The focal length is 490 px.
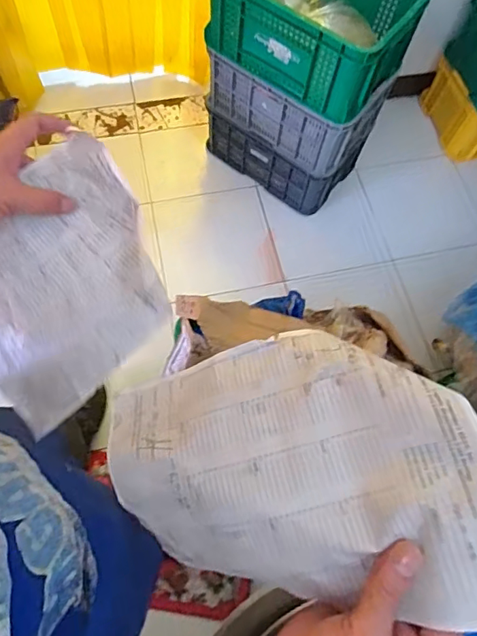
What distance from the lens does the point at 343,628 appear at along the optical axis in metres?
0.34

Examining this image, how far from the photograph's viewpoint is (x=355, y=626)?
341 mm

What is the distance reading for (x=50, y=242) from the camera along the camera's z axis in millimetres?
481

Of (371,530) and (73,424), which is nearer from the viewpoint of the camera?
(371,530)

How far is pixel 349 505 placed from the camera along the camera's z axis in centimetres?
37.1

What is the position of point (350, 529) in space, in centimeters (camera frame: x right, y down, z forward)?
(7.5, 13.6, 36.7)

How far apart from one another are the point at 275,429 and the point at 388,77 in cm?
121.6

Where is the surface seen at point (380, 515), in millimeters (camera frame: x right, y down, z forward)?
(94, 125, 361)

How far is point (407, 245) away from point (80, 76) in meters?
1.37

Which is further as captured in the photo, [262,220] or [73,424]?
[262,220]

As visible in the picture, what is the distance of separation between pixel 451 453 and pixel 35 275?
1.249 feet

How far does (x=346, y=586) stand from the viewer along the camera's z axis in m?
0.38

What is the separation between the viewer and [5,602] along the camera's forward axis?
32.1cm

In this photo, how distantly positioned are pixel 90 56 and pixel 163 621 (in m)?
1.83

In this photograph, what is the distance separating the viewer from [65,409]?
49.9 cm

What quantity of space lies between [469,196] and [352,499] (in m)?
1.63

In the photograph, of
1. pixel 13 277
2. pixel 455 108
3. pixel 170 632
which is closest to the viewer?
pixel 13 277

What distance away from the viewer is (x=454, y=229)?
168.8 centimetres

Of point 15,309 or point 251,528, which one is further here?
point 15,309

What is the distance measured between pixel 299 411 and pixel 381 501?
0.08 m

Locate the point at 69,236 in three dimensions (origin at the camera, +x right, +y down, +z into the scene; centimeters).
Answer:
(-17.1, -8.9, 48.5)

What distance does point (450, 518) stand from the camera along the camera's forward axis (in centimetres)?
33.8

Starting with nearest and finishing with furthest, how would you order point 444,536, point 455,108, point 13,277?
point 444,536 → point 13,277 → point 455,108
